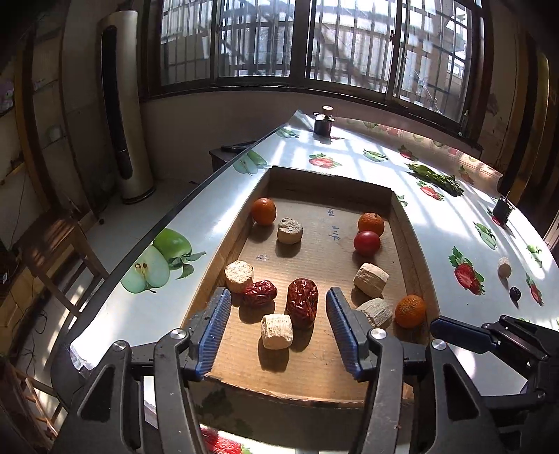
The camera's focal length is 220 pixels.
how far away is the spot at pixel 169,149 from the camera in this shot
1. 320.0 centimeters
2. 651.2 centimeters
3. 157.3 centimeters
3. 157.3 centimeters

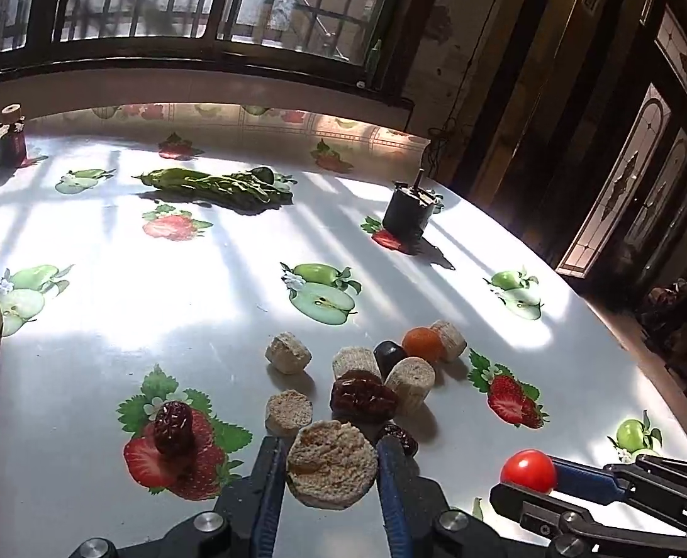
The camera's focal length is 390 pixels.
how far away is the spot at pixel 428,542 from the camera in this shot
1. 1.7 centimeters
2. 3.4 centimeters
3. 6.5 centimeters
3. 6.5 centimeters

